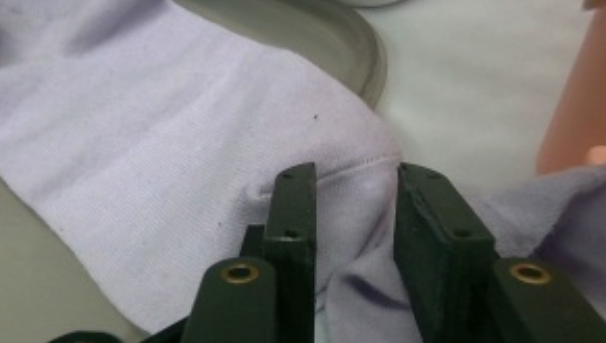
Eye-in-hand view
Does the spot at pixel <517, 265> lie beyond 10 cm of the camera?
no
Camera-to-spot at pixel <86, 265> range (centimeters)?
10.9
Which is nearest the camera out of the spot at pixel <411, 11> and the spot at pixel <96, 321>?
spot at pixel <96, 321>
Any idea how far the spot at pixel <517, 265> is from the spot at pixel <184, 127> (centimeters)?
9.6
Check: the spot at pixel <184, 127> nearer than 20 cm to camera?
yes
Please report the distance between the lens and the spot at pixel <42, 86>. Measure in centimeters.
15.4
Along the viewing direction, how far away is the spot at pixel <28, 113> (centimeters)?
14.7
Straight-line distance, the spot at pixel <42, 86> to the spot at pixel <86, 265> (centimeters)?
7.6
